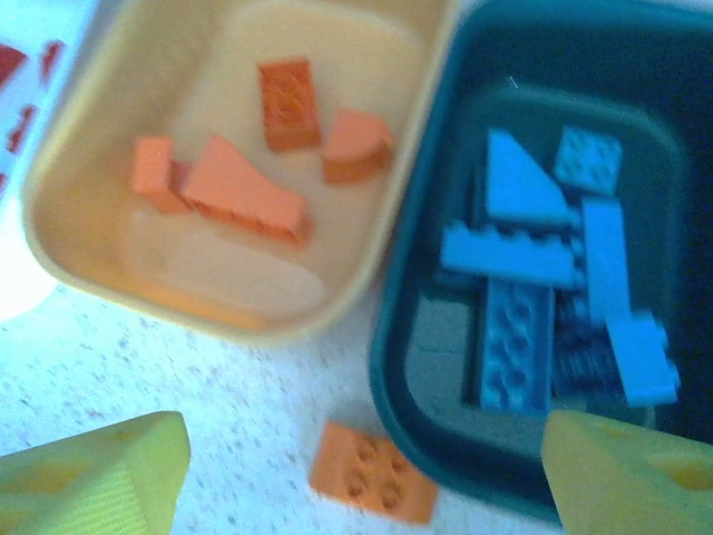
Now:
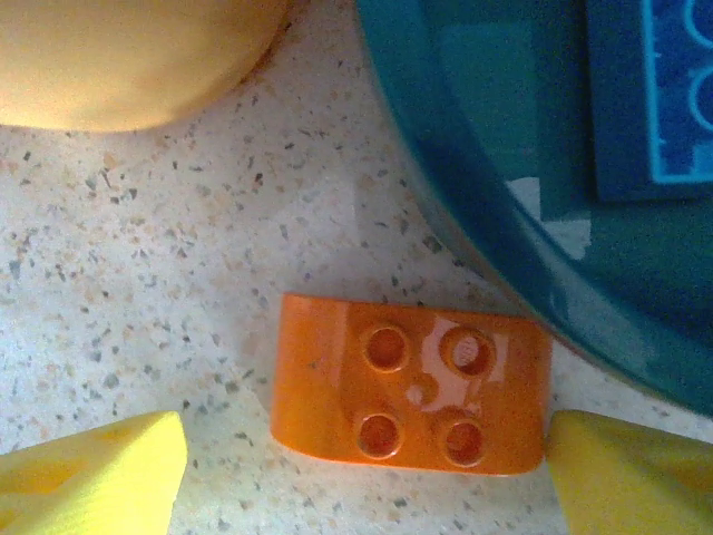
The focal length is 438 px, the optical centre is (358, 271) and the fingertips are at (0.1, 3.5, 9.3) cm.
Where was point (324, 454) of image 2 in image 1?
[330, 492]
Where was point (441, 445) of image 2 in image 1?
[381, 498]
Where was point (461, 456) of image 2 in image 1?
[388, 505]
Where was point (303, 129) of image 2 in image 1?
[350, 347]
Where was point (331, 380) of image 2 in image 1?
[340, 461]
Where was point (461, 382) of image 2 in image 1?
[394, 474]
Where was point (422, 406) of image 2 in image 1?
[376, 480]
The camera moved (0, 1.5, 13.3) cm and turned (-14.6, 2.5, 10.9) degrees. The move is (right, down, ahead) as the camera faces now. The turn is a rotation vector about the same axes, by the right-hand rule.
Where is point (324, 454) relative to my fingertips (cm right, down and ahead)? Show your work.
Match in image 1: (330, 492)
Lens distortion: small
With the camera's turn undone = (330, 492) rotated by (14.6, -2.5, -10.9) degrees = (343, 369)
Disparity in y = 369 - 454 = -85 px
Pixels from centre = 369 - 271 = 98 px
Depth = (focal length * move down - pixels from centre * move ahead) / disparity = (438 * 1.5 - 98 * 13.3) / (-85) = (657 - 1303.4) / (-85) = -646.4 / (-85) = 7.6 cm
Right of the camera = (x - centre x) * depth / focal length = (324 - 358) * 7.6 / 438 = -0.6 cm
Down from the camera = (y - centre y) * depth / focal length = (454 - 271) * 7.6 / 438 = 3.2 cm
Offset = (right, down, depth) - fingertips = (-0.6, 3.2, 7.6) - (0.1, 3.5, 9.3) = (-0.7, -0.3, -1.7) cm
Is that point where the fingertips would close? maybe
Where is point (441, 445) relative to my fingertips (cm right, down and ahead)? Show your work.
Match in image 1: (381, 498)
Lens distortion: too large to triangulate
Depth by eye: about 8.1 cm
Right of the camera = (x - centre x) * depth / focal length = (441 - 358) * 8.1 / 438 = 1.5 cm
Down from the camera = (y - centre y) * depth / focal length = (445 - 271) * 8.1 / 438 = 3.2 cm
Offset = (right, down, depth) - fingertips = (1.5, 3.2, 8.1) - (0.1, 3.5, 9.3) = (1.4, -0.3, -1.2) cm
Is that point where the fingertips would close? yes
